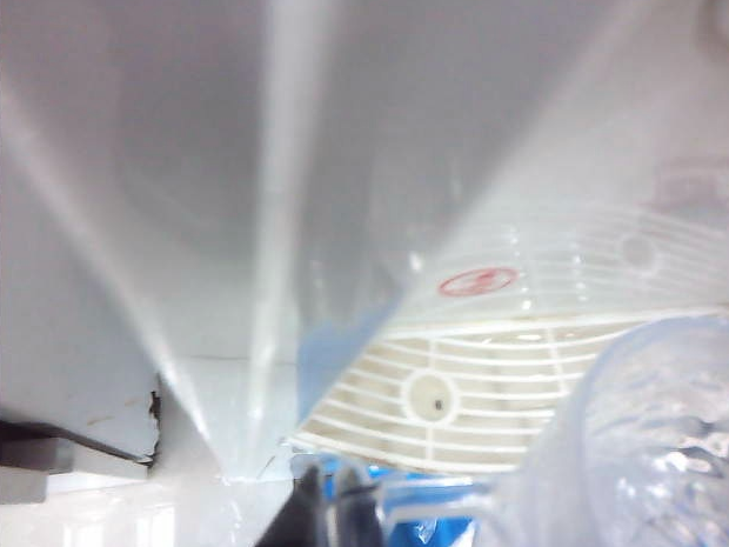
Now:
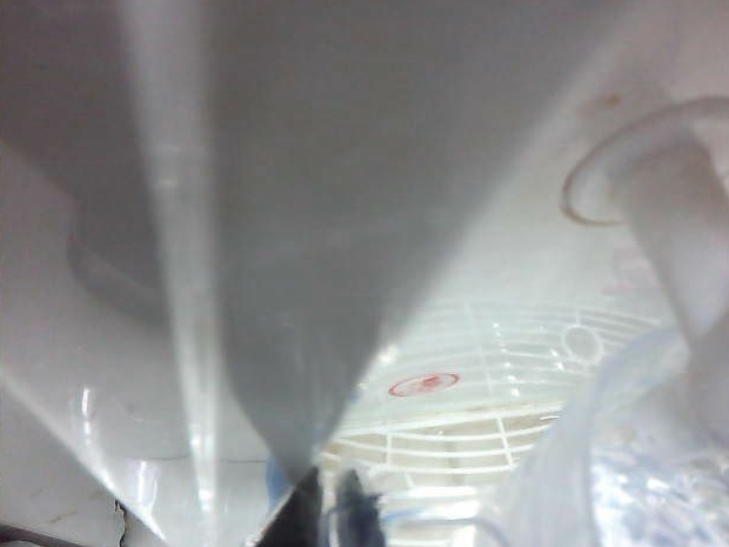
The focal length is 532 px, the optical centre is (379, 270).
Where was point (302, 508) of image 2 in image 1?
on the gripper
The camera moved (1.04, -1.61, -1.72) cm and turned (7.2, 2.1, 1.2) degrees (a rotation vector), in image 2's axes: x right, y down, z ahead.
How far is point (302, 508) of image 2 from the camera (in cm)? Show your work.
In image 1: it moves with the camera, so can't triangulate
Depth ~ 8.3 cm
